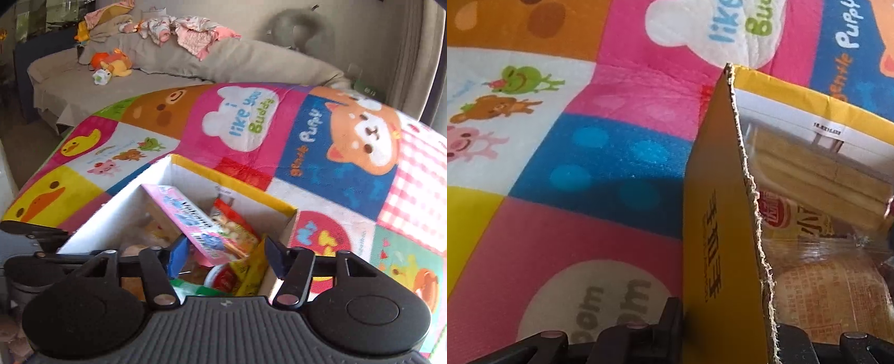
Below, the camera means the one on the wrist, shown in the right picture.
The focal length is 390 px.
Please tell me the depth of the yellow cardboard box @ (721, 234) as seen from the camera. In centimeters, please. Number only. 12.2
I'd like the distance from the camera to point (606, 313). In centimeters, please. Number only. 15.9
Tell me the distance from the camera to point (850, 79). In centimeters, please. Number only. 34.7
Point (877, 38) — depth in centimeters? Number only. 34.2
Give me the range from the camera to point (636, 31). In centimeters, please. Number only. 34.0
